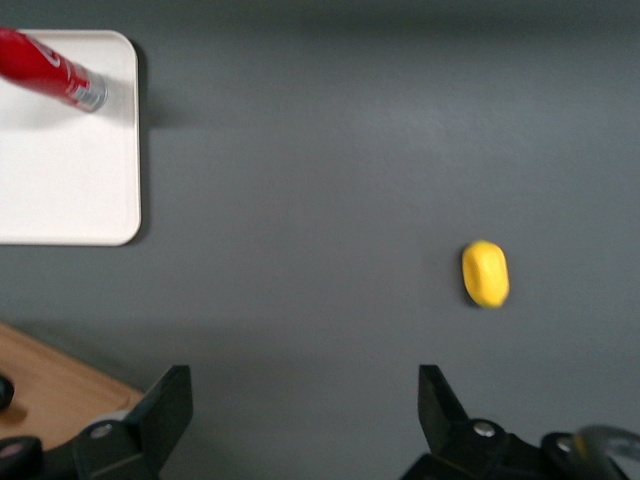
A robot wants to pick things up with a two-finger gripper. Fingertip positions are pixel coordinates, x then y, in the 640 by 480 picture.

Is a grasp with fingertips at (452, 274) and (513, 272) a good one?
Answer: Yes

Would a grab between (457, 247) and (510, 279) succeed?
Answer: Yes

